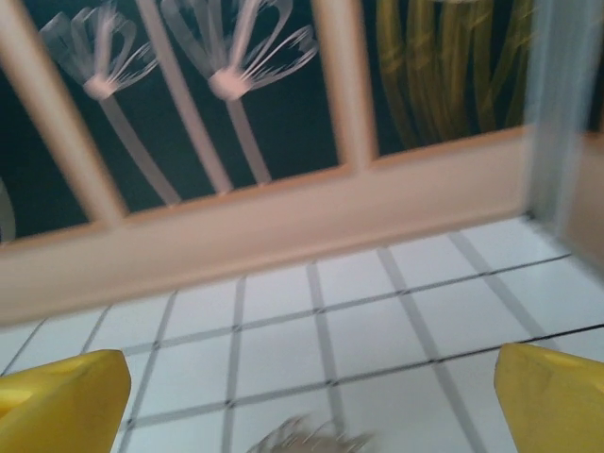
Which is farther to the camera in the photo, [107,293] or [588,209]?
[107,293]

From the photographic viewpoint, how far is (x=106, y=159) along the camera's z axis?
18.68 inches

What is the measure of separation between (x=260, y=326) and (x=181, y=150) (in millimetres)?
242

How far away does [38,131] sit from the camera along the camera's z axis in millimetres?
452

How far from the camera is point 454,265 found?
0.453m

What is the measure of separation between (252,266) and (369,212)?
0.186 m

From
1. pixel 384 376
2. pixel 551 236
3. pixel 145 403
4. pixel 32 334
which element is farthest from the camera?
pixel 32 334

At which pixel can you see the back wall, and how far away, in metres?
(283,226), 0.537 metres

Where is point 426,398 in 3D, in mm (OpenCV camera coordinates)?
(107, 144, 317)

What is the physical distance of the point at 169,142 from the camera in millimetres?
470

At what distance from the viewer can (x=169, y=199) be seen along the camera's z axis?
506mm

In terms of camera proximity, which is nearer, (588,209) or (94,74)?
(94,74)

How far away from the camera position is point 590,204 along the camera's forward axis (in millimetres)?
459

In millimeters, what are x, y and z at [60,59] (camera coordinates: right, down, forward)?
(-273, -193, 418)

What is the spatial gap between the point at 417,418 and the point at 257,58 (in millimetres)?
405

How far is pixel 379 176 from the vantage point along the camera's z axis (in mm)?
512

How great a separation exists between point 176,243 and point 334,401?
0.323 metres

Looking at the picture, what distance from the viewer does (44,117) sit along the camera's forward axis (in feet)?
1.462
